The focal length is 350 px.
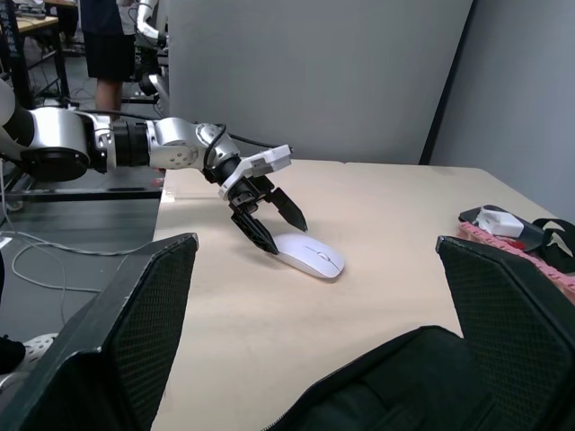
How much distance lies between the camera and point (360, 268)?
47.7 cm

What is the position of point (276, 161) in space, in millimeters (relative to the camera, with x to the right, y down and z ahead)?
(-13, -64, 442)

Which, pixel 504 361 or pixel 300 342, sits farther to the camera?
pixel 300 342

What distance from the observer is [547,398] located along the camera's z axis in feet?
0.20

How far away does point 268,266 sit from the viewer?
456mm

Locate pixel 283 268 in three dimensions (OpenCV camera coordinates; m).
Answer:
(-0.004, 0.073, 0.455)

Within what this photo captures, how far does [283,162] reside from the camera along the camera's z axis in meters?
0.45

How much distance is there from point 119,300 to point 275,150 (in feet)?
1.29

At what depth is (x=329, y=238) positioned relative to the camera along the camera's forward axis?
0.53 m

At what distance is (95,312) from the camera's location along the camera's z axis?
0.06 m

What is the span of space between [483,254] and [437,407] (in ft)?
0.84

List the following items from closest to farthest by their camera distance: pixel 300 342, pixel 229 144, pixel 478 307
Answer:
pixel 478 307, pixel 300 342, pixel 229 144

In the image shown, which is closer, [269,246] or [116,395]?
[116,395]

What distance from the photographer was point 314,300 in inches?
16.34

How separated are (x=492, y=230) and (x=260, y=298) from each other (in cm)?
42.3

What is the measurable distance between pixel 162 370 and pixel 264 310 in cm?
32.4

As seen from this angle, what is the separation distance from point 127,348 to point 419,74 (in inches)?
35.51

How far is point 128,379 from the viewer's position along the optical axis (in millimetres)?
62

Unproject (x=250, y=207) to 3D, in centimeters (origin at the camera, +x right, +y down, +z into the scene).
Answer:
(-4.8, -0.6, 46.6)

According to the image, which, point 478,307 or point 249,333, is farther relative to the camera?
point 249,333

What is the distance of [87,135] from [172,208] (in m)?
0.16

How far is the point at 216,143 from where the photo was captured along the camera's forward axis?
0.48 meters

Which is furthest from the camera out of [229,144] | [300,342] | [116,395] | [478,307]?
[229,144]
